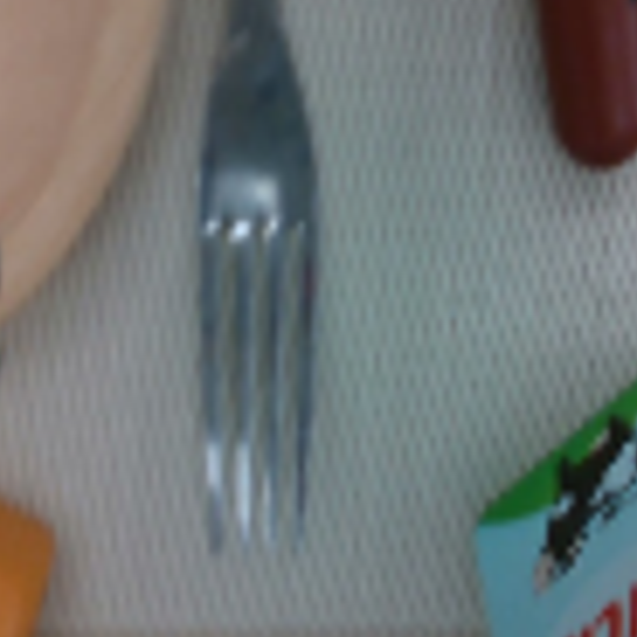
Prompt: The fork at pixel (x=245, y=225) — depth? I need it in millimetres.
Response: 156 mm

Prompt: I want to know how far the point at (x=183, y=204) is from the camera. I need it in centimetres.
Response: 15.8 cm

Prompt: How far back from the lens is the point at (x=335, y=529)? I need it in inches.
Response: 6.7 in

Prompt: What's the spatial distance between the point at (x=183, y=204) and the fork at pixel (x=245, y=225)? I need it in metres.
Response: 0.012 m

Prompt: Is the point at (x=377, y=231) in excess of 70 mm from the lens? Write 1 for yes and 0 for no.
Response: 1

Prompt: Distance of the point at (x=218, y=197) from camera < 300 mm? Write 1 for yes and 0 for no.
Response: 1

